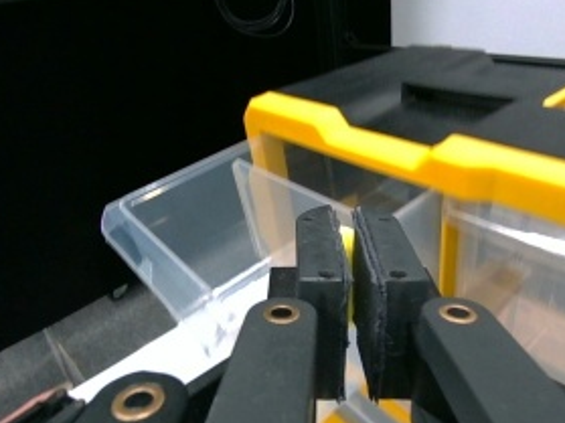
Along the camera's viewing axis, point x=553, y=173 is 13.7 centimeters out.
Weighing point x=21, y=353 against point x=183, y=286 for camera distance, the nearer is point x=183, y=286.
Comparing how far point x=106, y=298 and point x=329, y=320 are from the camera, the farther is point x=106, y=298.
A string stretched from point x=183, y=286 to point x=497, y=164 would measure 11.9 centimeters.
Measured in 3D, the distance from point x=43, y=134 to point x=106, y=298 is 72.1 centimeters.
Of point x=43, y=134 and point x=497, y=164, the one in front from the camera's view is point x=497, y=164.
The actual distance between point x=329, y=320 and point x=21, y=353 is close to 173.6 centimeters.
